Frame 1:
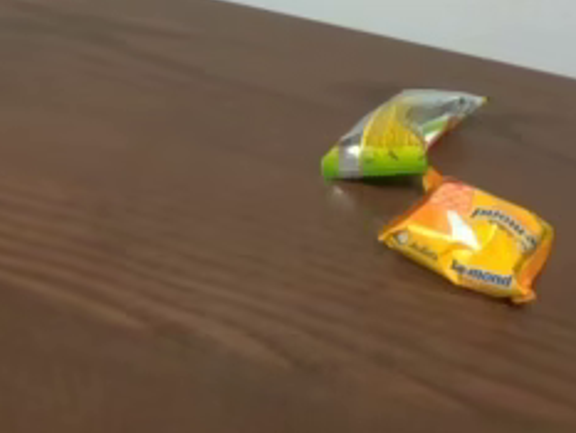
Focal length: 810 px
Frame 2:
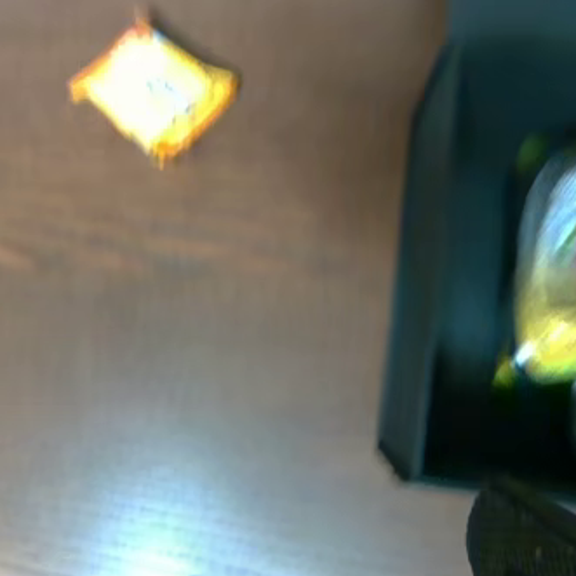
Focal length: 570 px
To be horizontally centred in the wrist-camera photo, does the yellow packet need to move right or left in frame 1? left
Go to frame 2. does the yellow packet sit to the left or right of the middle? left
